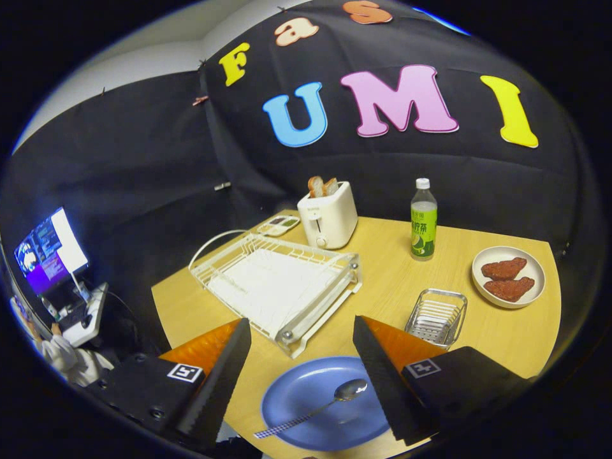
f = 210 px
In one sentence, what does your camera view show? A gripper is held over a light wooden table set with kitchen items, with black curtains and colourful letters behind it.
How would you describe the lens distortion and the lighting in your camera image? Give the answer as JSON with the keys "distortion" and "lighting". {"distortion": "strong fisheye curve with dark corners", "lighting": "bright enough to see the table clearly"}
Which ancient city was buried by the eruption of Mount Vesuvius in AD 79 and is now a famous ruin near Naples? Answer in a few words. Pompeii
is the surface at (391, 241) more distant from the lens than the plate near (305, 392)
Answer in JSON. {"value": true}
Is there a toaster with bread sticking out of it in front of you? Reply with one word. Yes
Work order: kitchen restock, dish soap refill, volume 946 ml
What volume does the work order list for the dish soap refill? The work order lists 946 ml of dish soap refill.
